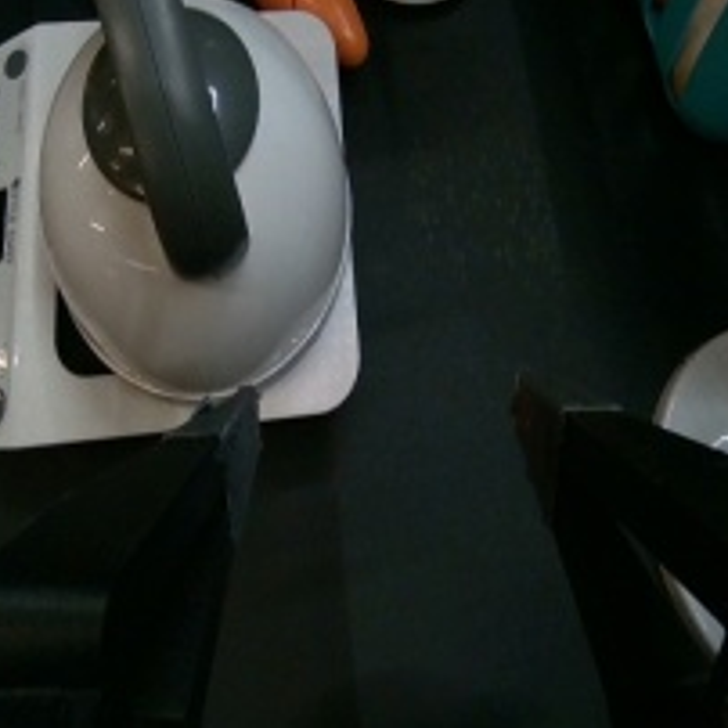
Of point (113,156) and point (700,268), which lies nearer to the camera? Format: JSON Answer: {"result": "point (113,156)"}
Which one is deeper in the image, point (672,459) or point (589,322)? Format: JSON Answer: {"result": "point (589,322)"}
How far does point (726,376) lie from the point of view of this shot? In inches, please. Format: JSON Answer: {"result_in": 11.4}
